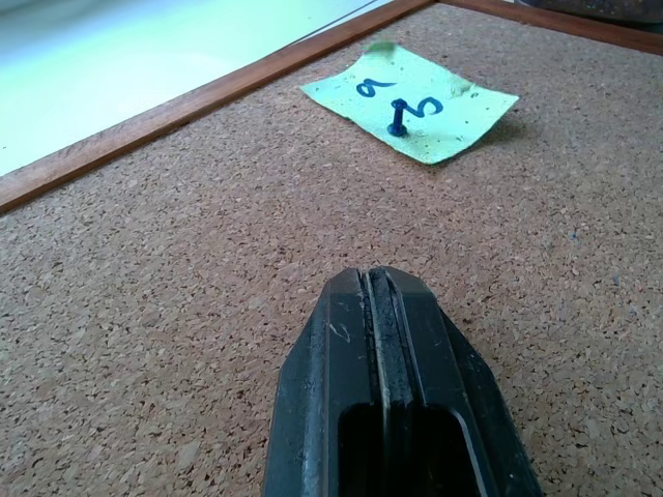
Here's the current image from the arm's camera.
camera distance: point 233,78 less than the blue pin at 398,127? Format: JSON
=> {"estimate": false}
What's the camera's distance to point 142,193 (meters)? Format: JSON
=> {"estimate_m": 0.141}
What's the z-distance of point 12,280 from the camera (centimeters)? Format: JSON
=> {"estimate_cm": 11.7}
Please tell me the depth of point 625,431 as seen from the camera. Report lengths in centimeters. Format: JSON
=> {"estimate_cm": 8.5}
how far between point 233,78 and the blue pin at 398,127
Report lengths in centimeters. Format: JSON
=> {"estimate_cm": 8.6}
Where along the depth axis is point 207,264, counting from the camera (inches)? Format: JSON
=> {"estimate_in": 4.7}
